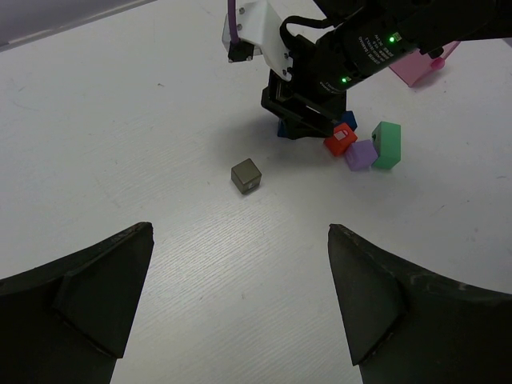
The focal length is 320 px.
<question>Which side of the grey block located at 246,175, right or left in the camera view, faces away from the green block located at 386,144? Return JSON.</question>
<answer>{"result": "left"}</answer>
<question>Would pulling the green block located at 386,144 to the left bring it closer to the centre of the photo? Return JSON.</question>
<answer>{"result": "yes"}</answer>
